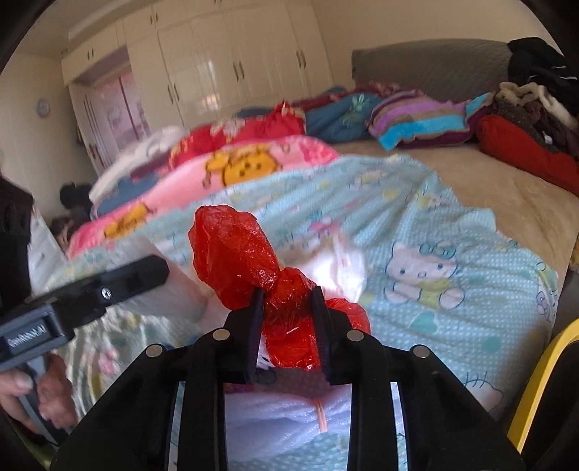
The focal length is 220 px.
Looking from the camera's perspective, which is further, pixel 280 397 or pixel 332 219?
pixel 332 219

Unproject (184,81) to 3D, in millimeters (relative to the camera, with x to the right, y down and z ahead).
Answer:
(-1166, -1767, 1852)

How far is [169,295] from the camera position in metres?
0.12

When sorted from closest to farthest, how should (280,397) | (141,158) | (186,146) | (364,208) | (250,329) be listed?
(250,329), (280,397), (364,208), (186,146), (141,158)

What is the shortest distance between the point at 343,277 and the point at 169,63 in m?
2.85

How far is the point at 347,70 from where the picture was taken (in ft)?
6.60

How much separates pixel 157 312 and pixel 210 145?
69.4 cm

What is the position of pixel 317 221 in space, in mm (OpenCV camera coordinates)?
(46, -26, 341)

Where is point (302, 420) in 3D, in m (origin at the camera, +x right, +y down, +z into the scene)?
(0.010, 0.120, 0.109)

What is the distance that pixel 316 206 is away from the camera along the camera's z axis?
14.82 inches

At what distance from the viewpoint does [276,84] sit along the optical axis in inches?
87.98

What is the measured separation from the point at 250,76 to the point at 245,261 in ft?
9.12

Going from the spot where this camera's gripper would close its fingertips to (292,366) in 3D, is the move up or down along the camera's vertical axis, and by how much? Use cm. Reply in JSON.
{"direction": "down", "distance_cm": 5.1}

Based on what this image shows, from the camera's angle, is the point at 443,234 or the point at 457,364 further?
the point at 443,234

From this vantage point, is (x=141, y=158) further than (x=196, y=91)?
No

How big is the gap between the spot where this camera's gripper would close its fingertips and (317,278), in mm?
29

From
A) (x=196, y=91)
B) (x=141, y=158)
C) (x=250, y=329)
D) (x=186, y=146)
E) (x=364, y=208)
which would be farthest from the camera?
(x=196, y=91)

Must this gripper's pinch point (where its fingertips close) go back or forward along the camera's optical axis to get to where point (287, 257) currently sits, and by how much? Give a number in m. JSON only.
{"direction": "forward", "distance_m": 0.170}

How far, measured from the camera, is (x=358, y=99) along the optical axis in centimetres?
73.5

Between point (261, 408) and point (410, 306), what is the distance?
0.16 m

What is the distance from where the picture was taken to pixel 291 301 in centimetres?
11.7

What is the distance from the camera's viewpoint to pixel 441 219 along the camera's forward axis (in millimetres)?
266

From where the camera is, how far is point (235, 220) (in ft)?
0.40

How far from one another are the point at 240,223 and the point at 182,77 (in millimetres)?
2729

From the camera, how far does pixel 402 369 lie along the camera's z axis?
2.41 inches

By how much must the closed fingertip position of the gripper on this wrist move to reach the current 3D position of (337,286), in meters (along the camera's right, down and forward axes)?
(0.034, -0.002, 0.022)

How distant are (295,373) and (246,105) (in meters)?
2.75
